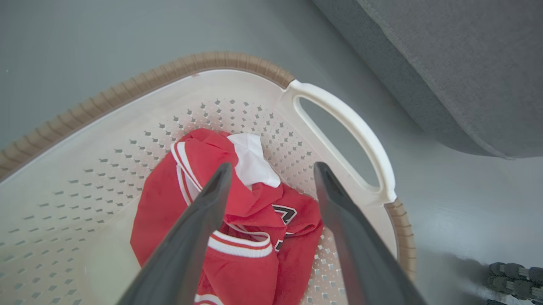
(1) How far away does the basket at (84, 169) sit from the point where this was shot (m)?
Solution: 0.15 m.
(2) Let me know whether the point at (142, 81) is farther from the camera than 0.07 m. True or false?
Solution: True.
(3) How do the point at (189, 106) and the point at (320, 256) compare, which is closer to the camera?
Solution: The point at (189, 106).
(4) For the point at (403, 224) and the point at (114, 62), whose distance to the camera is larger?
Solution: The point at (114, 62).
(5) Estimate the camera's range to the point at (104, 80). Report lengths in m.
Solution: 0.24 m.
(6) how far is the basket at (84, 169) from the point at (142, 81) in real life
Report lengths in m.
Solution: 0.08 m.
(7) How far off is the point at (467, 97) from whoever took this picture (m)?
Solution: 0.21 m.
